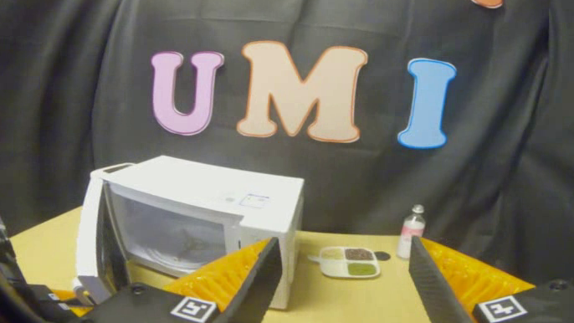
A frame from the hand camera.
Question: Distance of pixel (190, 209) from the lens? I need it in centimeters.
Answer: 46.6 cm

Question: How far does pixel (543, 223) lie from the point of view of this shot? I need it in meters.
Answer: 0.512 m

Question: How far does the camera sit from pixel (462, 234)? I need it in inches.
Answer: 30.9 in

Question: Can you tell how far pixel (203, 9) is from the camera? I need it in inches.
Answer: 28.7 in

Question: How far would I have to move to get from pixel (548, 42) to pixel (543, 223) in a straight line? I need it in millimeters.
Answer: 721 mm

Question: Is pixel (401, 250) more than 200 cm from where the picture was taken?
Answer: no

